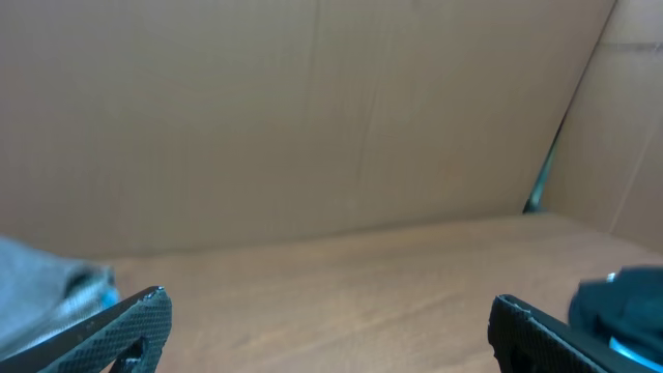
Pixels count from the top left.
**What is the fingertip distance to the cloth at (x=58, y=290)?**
Looks like 14.5 inches.

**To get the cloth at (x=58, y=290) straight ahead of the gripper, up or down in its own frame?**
You'd move down.

